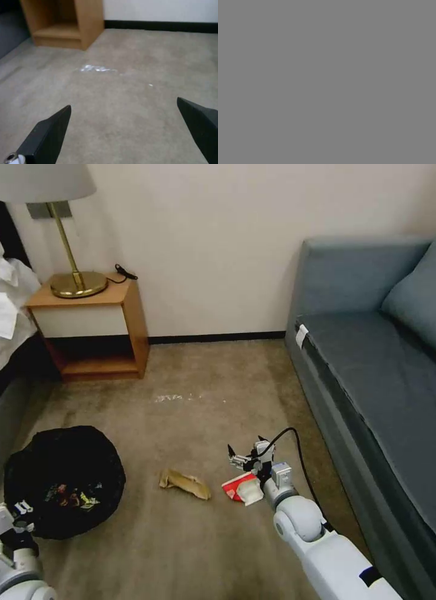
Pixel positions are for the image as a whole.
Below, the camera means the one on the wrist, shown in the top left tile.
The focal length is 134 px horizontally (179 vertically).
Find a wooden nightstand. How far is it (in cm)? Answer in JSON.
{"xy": [65, 21], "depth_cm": 101.2}
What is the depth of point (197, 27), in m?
0.824
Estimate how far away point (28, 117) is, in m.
0.464
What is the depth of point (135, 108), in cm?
45.7
